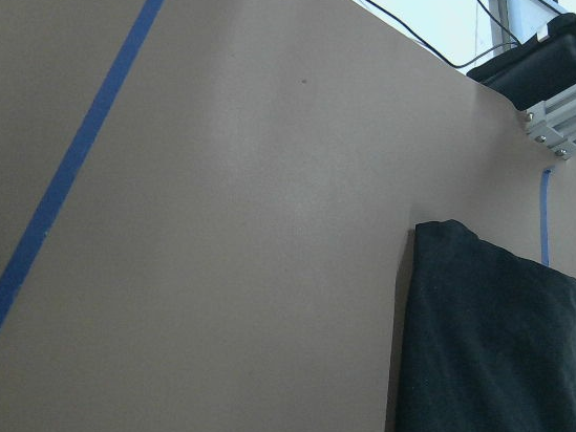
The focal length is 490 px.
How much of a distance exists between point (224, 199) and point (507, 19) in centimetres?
63.8

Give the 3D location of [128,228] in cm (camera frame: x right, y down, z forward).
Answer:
(-8.9, 0.7, 27.5)

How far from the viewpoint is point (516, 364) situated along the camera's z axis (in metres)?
0.380

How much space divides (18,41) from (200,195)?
0.440 feet

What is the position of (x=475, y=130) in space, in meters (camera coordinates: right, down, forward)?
(0.179, -0.082, 0.464)

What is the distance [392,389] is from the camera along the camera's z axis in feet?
1.061

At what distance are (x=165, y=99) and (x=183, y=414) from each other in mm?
190

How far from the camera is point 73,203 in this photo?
0.871 ft

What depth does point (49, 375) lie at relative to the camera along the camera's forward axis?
0.765ft

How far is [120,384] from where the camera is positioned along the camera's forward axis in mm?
246

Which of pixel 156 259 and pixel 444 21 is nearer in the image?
pixel 156 259

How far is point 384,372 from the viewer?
32.5cm

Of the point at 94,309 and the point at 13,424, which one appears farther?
the point at 94,309

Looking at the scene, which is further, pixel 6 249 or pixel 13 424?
pixel 6 249

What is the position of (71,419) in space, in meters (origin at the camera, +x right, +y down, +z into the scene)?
(-0.102, 0.097, 0.231)

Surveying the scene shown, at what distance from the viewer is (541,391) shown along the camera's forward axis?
38.0cm

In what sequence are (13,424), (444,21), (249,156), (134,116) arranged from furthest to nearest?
1. (444,21)
2. (249,156)
3. (134,116)
4. (13,424)

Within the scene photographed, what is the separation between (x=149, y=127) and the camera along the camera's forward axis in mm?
302

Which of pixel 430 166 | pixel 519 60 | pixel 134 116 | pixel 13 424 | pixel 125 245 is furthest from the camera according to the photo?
pixel 519 60

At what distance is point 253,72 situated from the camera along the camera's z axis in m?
0.356

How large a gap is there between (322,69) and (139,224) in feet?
0.659

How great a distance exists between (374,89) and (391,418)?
0.259m

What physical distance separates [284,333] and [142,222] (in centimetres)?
10.8
